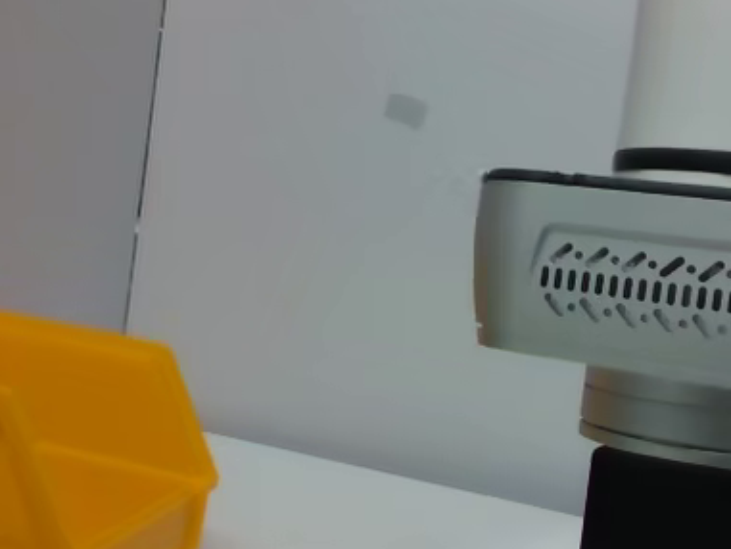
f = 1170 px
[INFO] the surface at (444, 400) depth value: 86.5 cm
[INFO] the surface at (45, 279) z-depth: 79.7 cm
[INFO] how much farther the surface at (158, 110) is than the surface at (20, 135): 16.6 cm
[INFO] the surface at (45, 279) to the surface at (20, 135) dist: 10.7 cm
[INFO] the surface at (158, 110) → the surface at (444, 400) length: 31.3 cm
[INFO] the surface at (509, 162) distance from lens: 84.7 cm
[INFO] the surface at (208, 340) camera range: 90.7 cm
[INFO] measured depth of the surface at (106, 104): 84.2 cm
